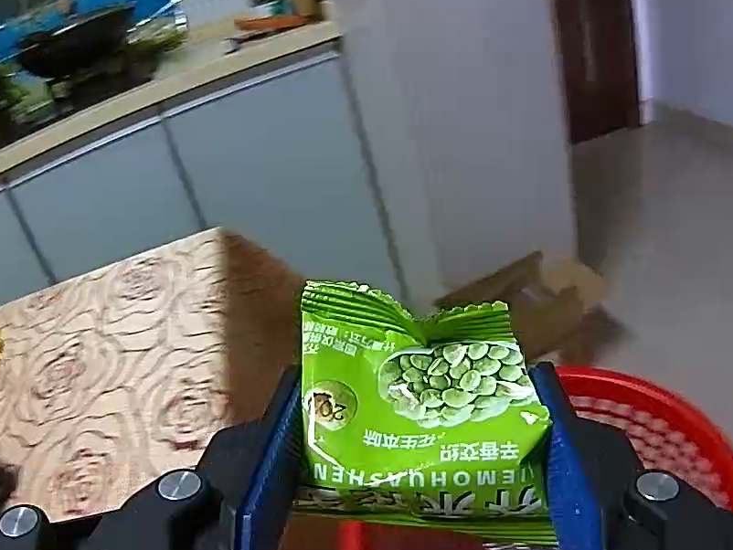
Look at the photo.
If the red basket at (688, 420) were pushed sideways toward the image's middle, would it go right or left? left
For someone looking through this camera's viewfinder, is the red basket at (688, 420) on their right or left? right
